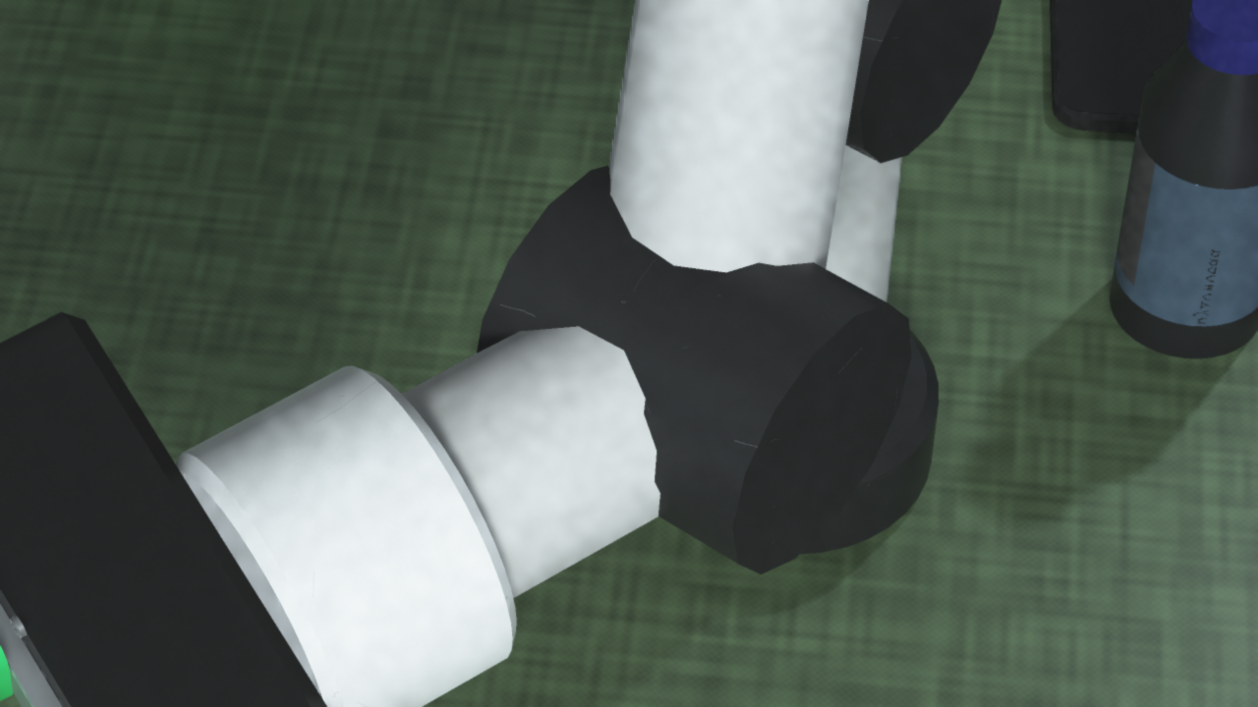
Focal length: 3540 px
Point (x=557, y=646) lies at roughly 1.049 m from the camera.
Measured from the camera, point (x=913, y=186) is 1.192 m away.
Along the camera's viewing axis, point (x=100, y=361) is 0.779 m out.
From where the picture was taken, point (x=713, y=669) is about 1.044 m away.
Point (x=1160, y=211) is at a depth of 1.102 m.
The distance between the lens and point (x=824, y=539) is 1.067 m.
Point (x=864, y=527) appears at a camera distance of 1.071 m.
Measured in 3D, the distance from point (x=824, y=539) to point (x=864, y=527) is 0.013 m.
